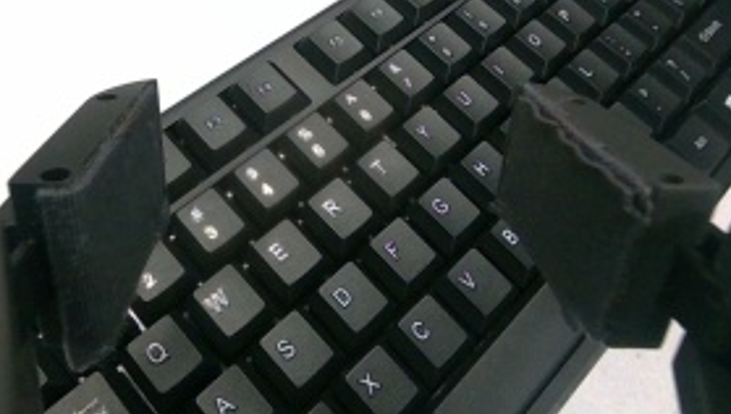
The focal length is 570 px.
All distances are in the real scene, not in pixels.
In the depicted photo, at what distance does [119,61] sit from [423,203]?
4.29 inches

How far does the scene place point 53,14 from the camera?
0.588 ft

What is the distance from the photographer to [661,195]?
79 mm

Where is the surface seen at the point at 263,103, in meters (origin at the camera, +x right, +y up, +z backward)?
(-0.029, 0.029, -0.158)

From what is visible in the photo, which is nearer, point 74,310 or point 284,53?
point 74,310

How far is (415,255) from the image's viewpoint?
151mm

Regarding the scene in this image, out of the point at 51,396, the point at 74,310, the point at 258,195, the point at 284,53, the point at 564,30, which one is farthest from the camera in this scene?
the point at 564,30

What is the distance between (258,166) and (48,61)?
85 mm

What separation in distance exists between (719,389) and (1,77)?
19.1 centimetres

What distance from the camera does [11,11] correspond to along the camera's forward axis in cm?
17.6

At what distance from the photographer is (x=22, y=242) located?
0.073 m

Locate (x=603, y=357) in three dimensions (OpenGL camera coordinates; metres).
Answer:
(0.067, -0.043, -0.173)

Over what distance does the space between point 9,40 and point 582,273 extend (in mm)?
181

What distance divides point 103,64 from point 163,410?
0.113 metres

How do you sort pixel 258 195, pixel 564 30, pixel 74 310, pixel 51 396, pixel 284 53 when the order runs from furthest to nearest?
pixel 564 30 > pixel 284 53 > pixel 258 195 > pixel 51 396 > pixel 74 310

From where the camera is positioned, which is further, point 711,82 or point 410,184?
point 711,82

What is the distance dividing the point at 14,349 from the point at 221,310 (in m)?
0.079

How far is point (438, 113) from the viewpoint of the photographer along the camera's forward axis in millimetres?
176

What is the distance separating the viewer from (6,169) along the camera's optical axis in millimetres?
153

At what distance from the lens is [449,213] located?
6.21 inches

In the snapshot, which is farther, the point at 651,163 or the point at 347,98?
the point at 347,98

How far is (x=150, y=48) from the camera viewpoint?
0.182 m

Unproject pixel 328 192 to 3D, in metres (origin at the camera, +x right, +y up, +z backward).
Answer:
(-0.010, 0.004, -0.152)
